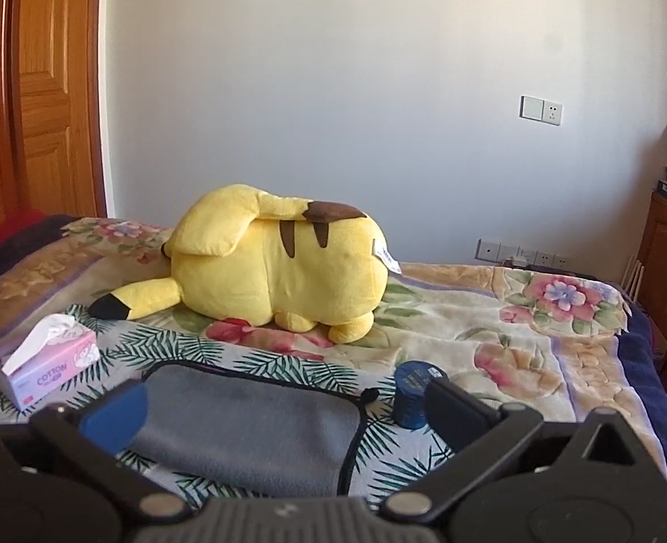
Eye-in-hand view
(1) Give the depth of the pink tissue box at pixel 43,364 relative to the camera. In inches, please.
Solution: 16.3 inches
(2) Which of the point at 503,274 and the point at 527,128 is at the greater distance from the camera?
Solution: The point at 527,128
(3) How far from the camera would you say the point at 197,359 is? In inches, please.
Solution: 21.5 inches
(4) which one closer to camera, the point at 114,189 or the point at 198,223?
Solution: The point at 198,223
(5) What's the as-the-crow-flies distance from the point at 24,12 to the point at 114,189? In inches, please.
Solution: 37.9 inches
